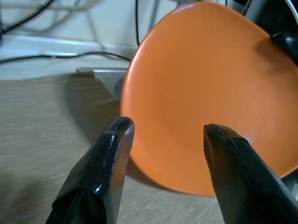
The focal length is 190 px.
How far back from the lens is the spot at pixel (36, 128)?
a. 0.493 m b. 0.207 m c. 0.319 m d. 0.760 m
b

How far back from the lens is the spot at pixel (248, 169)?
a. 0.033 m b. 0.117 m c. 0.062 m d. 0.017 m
c

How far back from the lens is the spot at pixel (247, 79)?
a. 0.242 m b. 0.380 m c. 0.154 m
a

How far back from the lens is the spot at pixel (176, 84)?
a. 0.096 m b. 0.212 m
b

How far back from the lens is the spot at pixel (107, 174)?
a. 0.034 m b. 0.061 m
b

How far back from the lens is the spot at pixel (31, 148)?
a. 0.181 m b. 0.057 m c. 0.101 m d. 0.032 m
a

